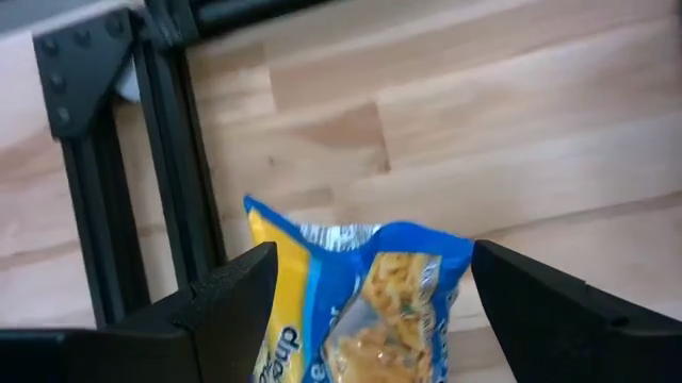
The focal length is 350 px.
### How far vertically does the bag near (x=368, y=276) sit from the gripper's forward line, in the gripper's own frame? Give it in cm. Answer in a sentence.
The bag is 1.5 centimetres down.

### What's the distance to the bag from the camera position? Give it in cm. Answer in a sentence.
I'd estimate 12.5 centimetres.

